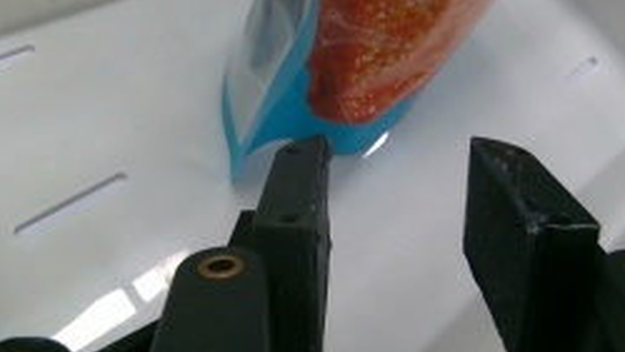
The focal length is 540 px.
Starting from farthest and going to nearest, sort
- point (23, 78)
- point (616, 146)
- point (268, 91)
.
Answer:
1. point (616, 146)
2. point (23, 78)
3. point (268, 91)

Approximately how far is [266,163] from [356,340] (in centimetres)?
6.8

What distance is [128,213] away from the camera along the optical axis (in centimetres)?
17.3

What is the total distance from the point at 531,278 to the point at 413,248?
4.82 inches

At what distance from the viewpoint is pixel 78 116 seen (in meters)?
0.18

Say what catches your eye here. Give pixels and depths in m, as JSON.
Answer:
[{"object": "blue snack bag", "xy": [403, 13], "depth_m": 0.135}, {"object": "white tray", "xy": [3, 126], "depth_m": 0.173}]

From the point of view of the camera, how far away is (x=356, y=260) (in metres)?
0.19

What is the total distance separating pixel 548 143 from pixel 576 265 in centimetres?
18.2

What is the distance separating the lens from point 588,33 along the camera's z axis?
0.28 metres

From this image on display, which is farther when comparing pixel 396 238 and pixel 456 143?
pixel 456 143

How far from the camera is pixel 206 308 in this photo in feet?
0.22

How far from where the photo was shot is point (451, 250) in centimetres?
20.2

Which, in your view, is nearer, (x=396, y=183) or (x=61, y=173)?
(x=61, y=173)

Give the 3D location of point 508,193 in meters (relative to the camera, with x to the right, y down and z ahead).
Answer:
(0.031, 0.003, 0.083)

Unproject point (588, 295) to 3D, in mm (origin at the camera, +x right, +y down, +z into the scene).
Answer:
(39, 17, 75)

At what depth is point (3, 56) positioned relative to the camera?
0.596 ft

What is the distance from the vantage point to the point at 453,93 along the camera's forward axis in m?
0.23

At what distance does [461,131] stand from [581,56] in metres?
0.10
